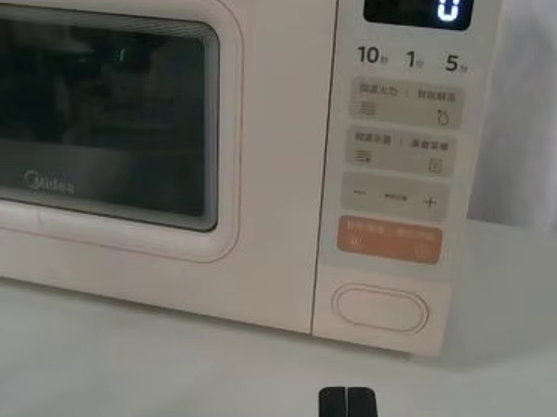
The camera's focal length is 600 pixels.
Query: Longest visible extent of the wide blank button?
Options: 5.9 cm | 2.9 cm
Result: 5.9 cm
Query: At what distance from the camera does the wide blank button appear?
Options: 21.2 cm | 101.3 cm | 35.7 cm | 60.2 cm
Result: 35.7 cm
